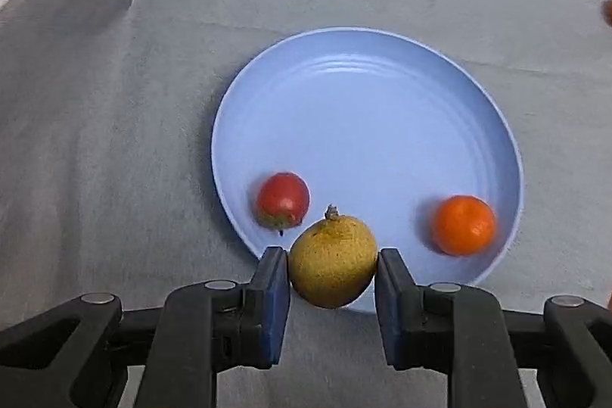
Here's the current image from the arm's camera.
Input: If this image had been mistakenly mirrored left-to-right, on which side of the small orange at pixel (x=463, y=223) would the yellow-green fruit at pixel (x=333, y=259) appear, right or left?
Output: right
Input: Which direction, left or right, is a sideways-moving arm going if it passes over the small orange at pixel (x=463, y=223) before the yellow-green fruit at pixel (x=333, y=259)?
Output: left
